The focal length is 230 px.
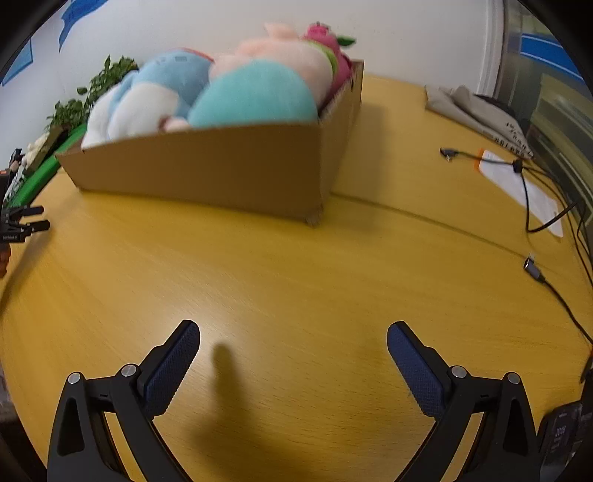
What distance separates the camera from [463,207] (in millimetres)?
178

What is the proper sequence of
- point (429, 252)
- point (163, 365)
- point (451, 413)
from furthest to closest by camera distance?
1. point (429, 252)
2. point (163, 365)
3. point (451, 413)

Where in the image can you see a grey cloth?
[474, 108]

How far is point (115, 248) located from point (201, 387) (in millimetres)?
155

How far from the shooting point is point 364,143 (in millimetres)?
243

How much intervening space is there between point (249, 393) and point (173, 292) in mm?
87

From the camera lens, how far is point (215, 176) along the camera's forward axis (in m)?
0.158

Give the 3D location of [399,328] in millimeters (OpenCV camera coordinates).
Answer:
(51, 34, 97)

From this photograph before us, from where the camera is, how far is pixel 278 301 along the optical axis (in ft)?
0.454

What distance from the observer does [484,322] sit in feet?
0.383

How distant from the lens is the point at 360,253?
0.509 ft

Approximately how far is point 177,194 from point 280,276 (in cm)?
13.0

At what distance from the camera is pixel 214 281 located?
0.148 m

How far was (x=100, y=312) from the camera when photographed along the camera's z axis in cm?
13.5

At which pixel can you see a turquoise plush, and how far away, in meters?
(256, 96), 0.117 meters

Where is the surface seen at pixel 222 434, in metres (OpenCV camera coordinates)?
(-0.039, 0.097, 0.094)

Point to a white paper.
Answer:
(519,185)

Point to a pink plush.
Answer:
[293,52]

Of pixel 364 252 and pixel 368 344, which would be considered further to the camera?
pixel 364 252

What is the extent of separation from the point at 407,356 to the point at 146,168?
0.240 meters

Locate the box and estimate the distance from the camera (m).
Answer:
[222, 167], 0.148 m

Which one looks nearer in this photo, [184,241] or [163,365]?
[163,365]
